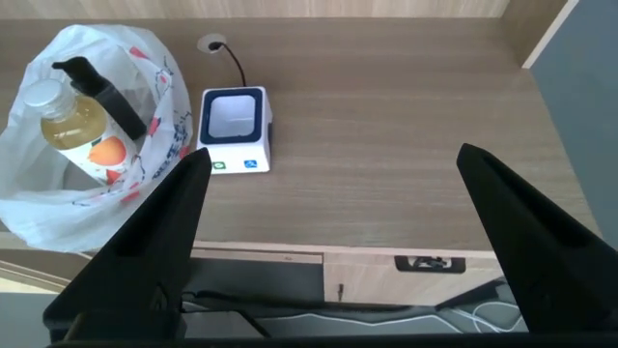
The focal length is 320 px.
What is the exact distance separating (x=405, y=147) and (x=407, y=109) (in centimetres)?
7.6

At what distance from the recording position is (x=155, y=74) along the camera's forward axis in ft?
1.448

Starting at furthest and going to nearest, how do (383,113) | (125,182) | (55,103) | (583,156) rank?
(583,156) > (383,113) > (125,182) > (55,103)

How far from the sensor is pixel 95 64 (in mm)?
498

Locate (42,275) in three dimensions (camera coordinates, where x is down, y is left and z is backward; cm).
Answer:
(30.7, 78.5, -92.2)

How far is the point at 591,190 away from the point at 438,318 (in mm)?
824

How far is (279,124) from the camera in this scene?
1.672 feet

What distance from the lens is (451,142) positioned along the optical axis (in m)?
0.486

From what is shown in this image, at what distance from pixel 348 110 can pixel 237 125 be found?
189 mm

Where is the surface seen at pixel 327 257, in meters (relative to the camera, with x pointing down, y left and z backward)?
(0.137, -0.031, -0.505)

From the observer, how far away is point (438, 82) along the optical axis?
1.805 ft

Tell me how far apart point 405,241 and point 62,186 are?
48.8cm

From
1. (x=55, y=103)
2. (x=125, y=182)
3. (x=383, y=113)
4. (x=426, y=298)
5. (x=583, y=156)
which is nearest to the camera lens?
(x=55, y=103)

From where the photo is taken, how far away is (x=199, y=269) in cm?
106.2

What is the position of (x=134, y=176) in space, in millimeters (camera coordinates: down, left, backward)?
(6, 232, -419)

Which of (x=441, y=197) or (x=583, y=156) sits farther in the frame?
(x=583, y=156)

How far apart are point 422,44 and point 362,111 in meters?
0.207

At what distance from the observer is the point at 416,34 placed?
2.019 ft

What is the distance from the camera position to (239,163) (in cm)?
44.4

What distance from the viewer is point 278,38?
610mm

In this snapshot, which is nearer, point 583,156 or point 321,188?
point 321,188

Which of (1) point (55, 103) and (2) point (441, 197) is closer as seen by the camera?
(1) point (55, 103)

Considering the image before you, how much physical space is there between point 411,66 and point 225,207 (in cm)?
40.9
